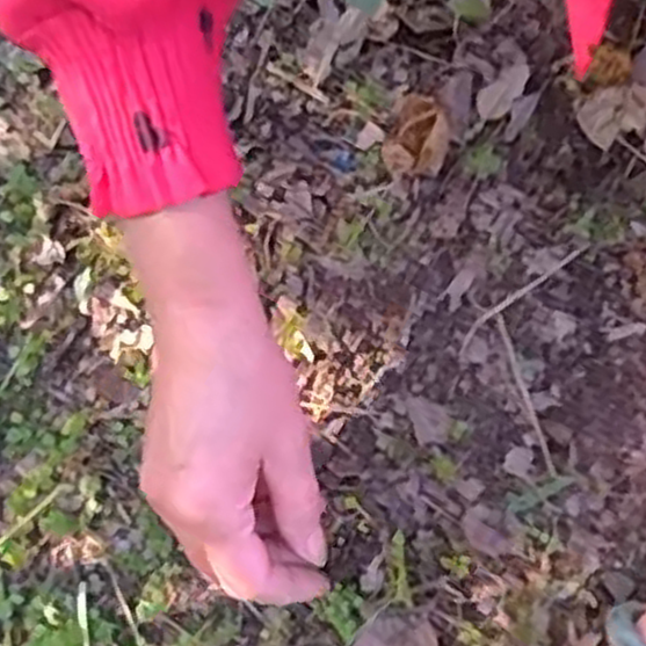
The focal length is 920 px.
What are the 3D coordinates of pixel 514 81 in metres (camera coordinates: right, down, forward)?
(0.107, -0.135, 0.507)

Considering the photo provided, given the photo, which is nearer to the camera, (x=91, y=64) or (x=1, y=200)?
(x=91, y=64)

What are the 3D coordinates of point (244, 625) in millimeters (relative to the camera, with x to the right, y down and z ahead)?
(-38, 145, 448)

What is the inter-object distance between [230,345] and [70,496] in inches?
6.27

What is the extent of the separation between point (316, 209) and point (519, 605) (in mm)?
225

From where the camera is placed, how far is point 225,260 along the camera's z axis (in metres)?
0.34

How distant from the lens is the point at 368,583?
17.59 inches

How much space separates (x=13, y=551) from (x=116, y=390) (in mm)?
90

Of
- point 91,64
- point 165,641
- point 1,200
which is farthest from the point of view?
point 1,200

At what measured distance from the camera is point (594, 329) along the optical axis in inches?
19.04

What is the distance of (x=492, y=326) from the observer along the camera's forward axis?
1.589 feet

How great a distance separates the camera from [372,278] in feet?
1.60

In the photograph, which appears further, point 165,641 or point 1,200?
point 1,200

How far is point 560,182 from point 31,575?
0.34 metres

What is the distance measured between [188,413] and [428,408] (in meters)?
0.16

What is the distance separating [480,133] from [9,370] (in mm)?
282

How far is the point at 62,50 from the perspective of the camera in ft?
1.07

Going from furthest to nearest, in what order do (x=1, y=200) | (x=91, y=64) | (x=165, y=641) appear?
(x=1, y=200) → (x=165, y=641) → (x=91, y=64)

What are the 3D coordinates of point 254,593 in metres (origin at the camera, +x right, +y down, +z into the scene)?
(-0.027, 0.107, 0.371)

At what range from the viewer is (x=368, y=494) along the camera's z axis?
1.505 feet

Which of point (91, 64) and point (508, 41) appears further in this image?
point (508, 41)

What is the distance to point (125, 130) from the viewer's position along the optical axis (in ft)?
1.08

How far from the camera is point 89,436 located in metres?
0.46
